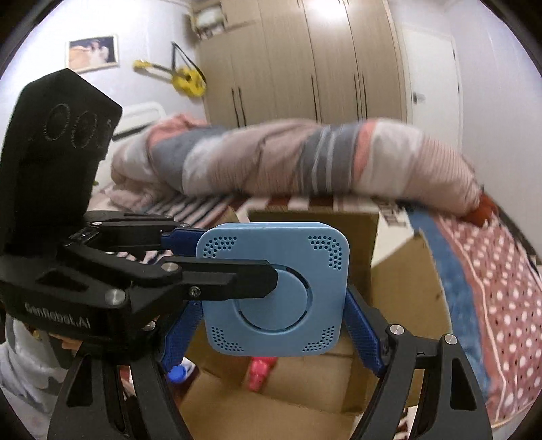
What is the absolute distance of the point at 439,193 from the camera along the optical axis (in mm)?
409

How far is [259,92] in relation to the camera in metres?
1.81

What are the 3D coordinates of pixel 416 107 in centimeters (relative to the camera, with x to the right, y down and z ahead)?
(175.8, -148.1, 170.9)

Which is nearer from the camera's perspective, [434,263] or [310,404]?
[434,263]

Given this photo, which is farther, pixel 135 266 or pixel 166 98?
pixel 166 98

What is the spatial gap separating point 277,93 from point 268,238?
7.120ft

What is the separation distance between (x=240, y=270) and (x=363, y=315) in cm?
5.9

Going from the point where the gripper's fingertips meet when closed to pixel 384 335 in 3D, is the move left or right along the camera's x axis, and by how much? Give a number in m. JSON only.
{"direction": "right", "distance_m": 0.045}

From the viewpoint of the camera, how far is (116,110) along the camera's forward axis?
0.311 feet

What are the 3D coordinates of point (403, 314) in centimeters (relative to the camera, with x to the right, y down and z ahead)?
(10.5, 6.6, 13.0)

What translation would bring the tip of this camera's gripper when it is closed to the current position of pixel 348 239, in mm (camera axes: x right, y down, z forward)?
(75, -27, 66)

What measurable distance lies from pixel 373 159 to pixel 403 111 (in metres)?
1.73

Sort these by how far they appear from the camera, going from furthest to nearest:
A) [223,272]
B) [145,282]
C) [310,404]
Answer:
[310,404] > [223,272] > [145,282]

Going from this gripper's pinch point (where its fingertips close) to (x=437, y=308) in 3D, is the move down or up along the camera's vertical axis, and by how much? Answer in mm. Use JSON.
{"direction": "down", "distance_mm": 18}

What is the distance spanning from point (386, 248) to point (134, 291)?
43.4 cm

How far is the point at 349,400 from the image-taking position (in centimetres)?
15.7

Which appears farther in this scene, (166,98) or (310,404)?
(166,98)

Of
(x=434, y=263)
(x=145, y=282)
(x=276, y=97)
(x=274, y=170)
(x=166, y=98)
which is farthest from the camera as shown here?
(x=276, y=97)

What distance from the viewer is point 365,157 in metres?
0.47

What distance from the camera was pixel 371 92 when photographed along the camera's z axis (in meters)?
1.47

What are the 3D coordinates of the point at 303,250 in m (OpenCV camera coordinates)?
(0.016, 0.010, 0.101)

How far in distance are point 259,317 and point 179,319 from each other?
0.04 meters

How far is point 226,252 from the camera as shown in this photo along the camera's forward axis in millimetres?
102

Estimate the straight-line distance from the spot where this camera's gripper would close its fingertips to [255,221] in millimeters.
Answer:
96

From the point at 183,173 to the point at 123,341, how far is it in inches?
29.77

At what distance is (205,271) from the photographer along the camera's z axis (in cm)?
8.5

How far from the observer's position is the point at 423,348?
2.21 inches
